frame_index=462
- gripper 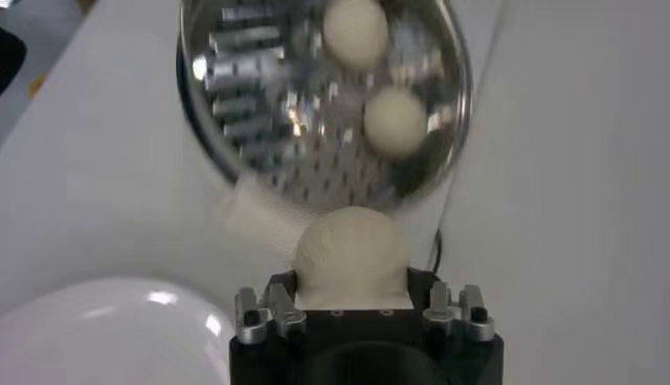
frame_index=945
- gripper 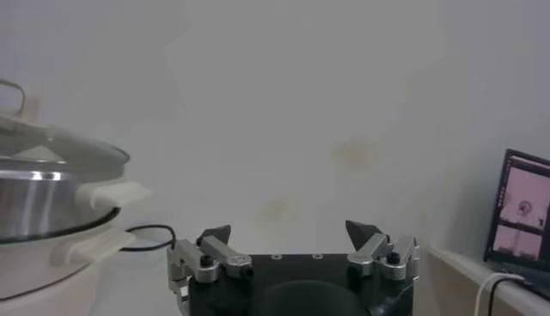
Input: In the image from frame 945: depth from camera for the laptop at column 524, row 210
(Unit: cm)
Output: 62.7
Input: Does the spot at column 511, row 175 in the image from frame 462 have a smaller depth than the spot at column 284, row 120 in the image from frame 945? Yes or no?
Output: Yes.
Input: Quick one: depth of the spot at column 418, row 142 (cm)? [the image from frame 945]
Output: 69.6
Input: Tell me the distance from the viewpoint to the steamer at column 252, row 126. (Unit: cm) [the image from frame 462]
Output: 34.4
